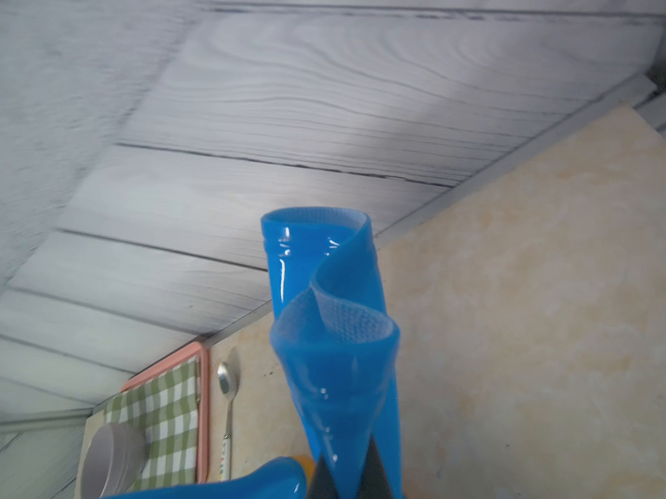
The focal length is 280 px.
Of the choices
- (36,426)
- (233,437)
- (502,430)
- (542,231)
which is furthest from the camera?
(36,426)

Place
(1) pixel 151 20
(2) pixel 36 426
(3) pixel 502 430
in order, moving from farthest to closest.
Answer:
(2) pixel 36 426
(3) pixel 502 430
(1) pixel 151 20

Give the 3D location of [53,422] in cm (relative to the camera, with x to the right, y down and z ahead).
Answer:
(-61.7, 35.8, 64.5)

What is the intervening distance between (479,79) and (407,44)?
7.0cm

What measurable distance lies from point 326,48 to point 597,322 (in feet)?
0.906

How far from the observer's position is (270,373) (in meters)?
0.393

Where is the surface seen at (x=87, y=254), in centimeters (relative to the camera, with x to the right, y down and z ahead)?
(-26.3, 0.5, 31.9)

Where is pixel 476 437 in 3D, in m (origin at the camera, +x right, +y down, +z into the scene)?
(0.124, 0.151, 0.227)

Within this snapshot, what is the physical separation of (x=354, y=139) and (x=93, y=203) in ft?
0.807

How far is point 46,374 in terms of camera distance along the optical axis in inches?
20.03

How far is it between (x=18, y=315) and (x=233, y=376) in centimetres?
28.0

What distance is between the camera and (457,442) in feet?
0.767

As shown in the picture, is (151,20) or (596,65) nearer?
(151,20)

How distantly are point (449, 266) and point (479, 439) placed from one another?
14.7 centimetres

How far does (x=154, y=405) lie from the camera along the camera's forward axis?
52.1 centimetres

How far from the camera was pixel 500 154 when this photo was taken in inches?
10.85

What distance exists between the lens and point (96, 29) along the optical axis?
0.611ft

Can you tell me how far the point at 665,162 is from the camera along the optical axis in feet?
0.684

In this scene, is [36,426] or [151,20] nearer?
[151,20]

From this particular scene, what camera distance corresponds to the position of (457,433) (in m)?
0.236

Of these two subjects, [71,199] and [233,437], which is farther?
[233,437]

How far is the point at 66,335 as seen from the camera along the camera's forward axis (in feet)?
1.426

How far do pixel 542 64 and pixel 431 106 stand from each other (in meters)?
0.089
